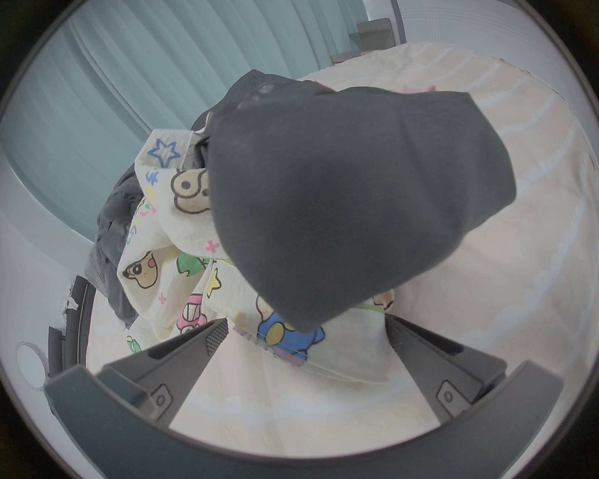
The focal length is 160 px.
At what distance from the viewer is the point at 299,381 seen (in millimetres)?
77

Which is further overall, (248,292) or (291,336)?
(248,292)

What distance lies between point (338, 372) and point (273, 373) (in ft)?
0.14

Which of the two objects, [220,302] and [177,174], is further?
[220,302]

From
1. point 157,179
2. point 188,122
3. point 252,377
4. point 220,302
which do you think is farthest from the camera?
point 188,122

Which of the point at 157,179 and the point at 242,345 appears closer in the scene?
the point at 157,179

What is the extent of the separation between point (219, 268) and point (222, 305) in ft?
0.09

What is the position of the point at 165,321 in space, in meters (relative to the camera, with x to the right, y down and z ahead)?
(-0.114, 0.069, 0.103)

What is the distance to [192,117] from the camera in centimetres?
78.4

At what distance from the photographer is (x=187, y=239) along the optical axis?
0.08m

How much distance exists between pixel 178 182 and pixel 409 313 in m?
0.15

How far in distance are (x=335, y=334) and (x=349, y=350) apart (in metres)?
0.01

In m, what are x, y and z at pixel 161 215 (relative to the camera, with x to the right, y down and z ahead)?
(-0.079, -0.014, 0.074)

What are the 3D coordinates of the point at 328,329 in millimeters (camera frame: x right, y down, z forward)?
(16, 50, 83)

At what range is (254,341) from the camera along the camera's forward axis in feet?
0.31

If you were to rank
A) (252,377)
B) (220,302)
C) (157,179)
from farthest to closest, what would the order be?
(220,302) → (252,377) → (157,179)

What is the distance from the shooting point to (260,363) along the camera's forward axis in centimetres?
9.0

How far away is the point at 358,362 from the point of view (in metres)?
0.07

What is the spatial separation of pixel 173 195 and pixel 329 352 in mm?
120

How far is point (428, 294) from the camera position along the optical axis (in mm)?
77

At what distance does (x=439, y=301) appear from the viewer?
71mm

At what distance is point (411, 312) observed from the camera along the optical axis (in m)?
0.08

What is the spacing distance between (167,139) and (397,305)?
0.642 feet
